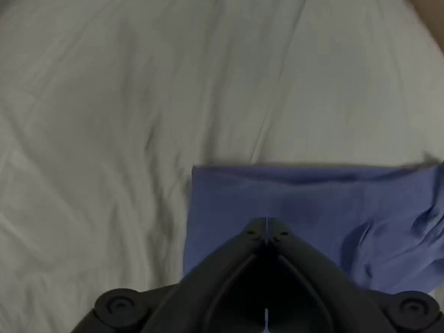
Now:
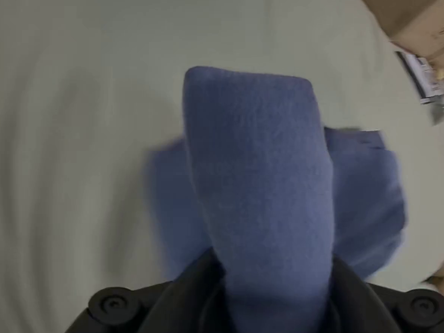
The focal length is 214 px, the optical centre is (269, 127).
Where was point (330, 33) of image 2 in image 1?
[432, 91]
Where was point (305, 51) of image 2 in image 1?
[423, 107]
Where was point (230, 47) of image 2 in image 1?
[387, 102]
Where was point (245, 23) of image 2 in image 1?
[390, 82]
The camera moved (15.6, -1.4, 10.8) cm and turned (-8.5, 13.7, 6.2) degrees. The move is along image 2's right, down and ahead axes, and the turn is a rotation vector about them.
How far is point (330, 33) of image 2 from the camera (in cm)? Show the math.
Match in image 1: (432, 91)
Lens distortion: too large to triangulate
Depth ≈ 36.5 cm
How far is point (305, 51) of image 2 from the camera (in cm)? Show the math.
Match in image 1: (423, 107)
Lens distortion: too large to triangulate
Depth ≈ 30.6 cm
